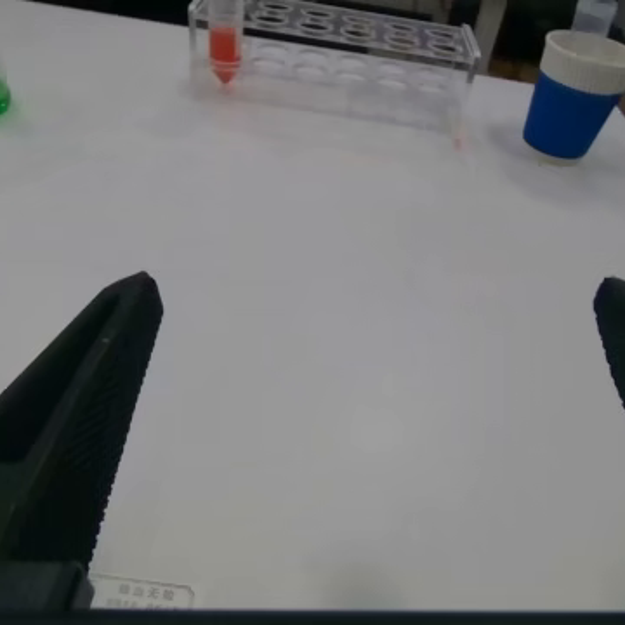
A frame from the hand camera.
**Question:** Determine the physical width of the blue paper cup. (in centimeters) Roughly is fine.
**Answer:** 6 cm.

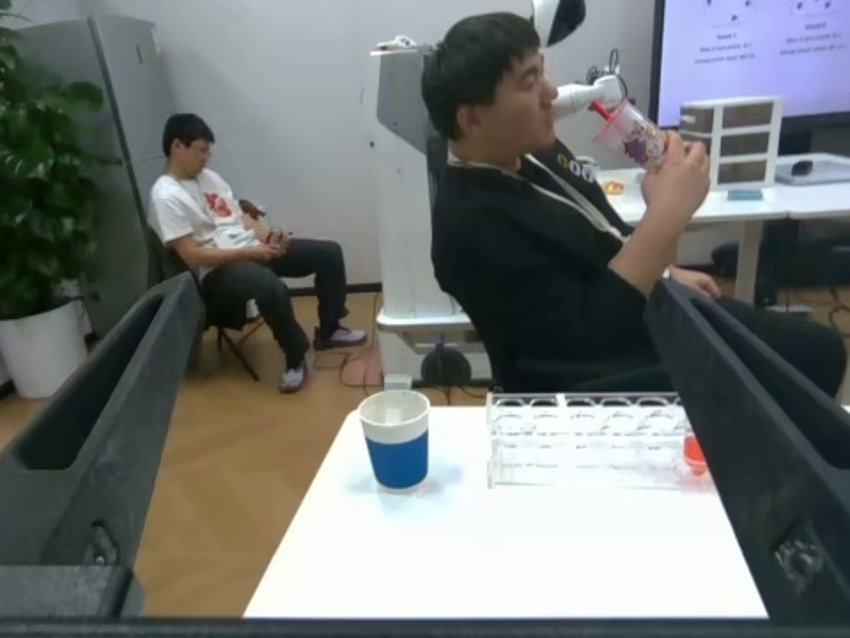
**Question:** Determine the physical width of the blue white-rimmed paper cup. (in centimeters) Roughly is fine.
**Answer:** 6 cm.

